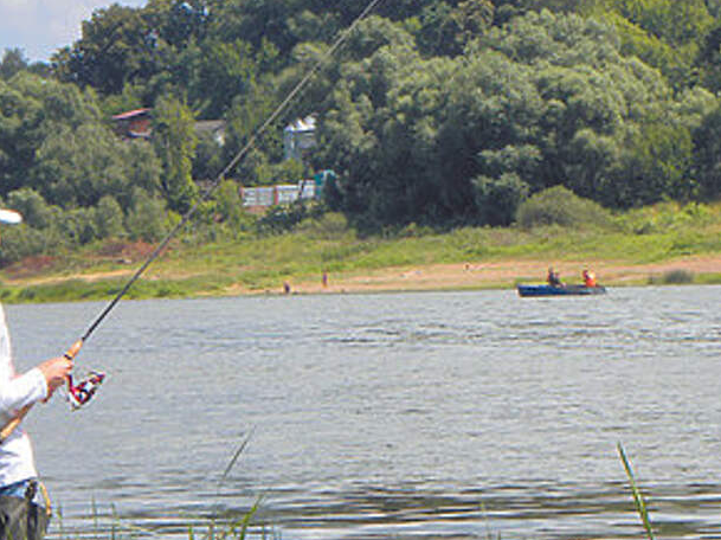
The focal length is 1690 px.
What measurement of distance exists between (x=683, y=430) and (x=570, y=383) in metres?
6.57

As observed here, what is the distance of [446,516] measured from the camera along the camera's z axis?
12.1 meters

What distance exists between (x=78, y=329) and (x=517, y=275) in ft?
52.7

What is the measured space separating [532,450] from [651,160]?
1798 inches

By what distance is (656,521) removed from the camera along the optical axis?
11.3 metres

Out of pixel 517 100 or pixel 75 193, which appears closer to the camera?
pixel 517 100

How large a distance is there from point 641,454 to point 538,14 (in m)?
59.4

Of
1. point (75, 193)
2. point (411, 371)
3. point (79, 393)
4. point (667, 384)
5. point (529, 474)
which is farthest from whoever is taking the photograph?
point (75, 193)

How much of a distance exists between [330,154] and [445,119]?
656 centimetres

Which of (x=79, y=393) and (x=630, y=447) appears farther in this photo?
(x=630, y=447)

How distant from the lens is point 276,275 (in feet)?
203

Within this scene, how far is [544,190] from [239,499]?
50132 millimetres

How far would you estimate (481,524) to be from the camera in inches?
457

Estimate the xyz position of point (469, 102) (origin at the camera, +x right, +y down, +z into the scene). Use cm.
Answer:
(412, -633, 6422)

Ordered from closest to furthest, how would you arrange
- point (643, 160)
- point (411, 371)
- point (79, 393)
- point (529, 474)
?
point (79, 393) < point (529, 474) < point (411, 371) < point (643, 160)

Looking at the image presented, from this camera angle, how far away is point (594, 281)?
50.3 meters

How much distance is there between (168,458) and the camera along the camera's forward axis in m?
17.3

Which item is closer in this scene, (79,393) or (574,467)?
(79,393)

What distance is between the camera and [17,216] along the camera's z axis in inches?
244

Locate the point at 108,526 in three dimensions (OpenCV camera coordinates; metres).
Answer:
(-1.76, 1.79, 11.76)

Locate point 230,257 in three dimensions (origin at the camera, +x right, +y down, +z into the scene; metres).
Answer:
(-5.10, -0.49, 66.27)

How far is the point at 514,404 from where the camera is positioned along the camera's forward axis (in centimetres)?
2167

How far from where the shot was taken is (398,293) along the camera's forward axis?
190 feet
